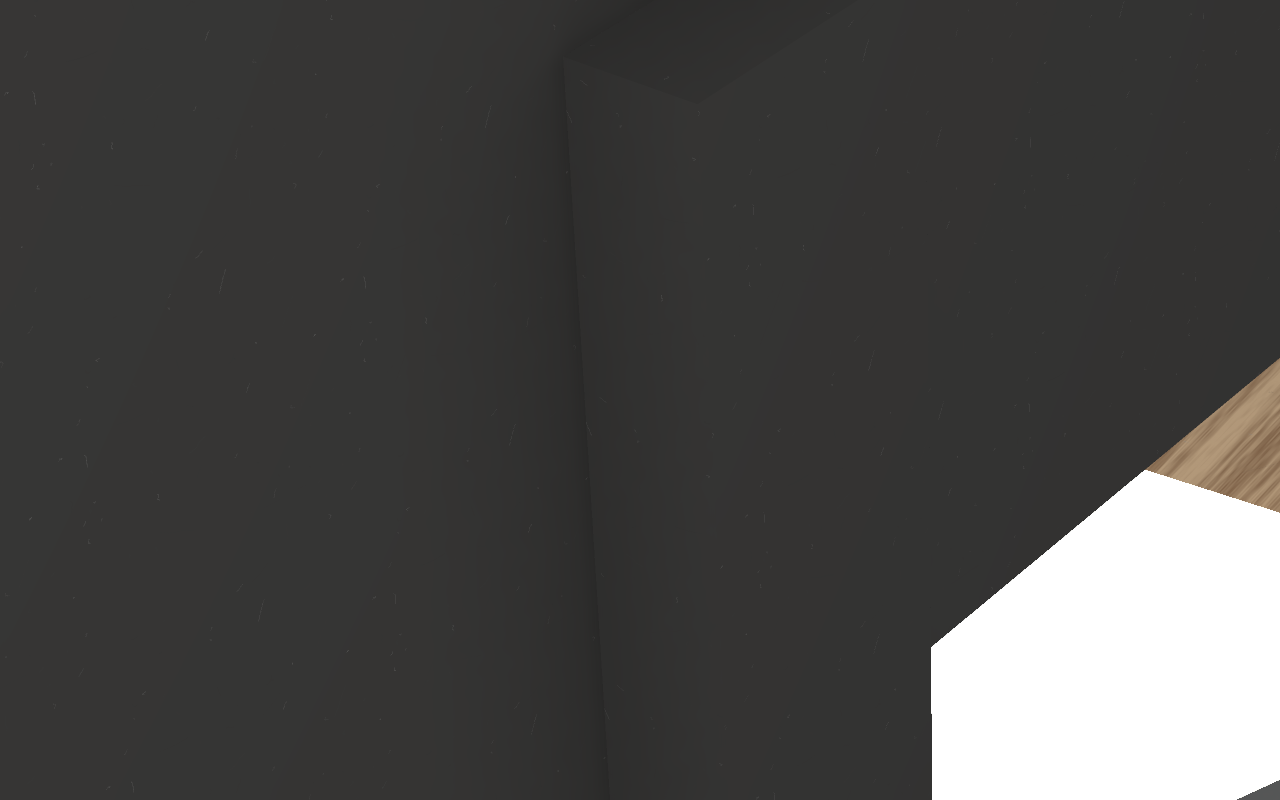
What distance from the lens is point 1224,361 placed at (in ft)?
2.660

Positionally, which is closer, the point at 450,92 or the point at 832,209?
the point at 450,92

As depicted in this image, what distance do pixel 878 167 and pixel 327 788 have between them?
0.413ft

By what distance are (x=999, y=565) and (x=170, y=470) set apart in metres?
0.236

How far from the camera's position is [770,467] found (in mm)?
640

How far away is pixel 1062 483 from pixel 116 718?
0.820 feet

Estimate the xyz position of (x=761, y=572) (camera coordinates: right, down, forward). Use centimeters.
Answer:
(1.9, 2.7, 64.8)

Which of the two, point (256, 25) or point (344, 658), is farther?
point (344, 658)

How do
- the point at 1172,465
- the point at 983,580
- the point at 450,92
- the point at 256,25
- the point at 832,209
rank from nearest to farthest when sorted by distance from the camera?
the point at 256,25, the point at 450,92, the point at 832,209, the point at 983,580, the point at 1172,465

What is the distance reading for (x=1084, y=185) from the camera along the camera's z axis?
0.745 meters

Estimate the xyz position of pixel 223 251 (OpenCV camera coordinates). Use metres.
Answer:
(-0.056, -0.020, 0.563)

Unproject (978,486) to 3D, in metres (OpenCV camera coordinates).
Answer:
(0.061, 0.016, 0.749)

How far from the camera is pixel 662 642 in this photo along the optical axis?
2.148 ft

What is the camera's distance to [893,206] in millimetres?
644

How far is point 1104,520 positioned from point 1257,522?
3.6 centimetres

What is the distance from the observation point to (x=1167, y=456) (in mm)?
2437

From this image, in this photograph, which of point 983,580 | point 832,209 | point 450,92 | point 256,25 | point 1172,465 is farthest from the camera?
point 1172,465

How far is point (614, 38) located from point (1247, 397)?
6.267 feet

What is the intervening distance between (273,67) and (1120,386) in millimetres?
264

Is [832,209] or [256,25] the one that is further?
[832,209]

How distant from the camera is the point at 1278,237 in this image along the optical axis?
2.664 feet

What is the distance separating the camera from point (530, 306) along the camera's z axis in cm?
62.3

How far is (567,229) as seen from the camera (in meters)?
0.624
